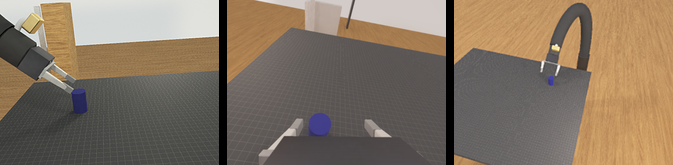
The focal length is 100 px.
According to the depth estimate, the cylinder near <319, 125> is 15 cm from the camera.
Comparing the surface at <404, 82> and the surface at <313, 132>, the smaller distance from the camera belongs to the surface at <313, 132>.
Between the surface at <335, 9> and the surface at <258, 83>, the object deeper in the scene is the surface at <335, 9>.
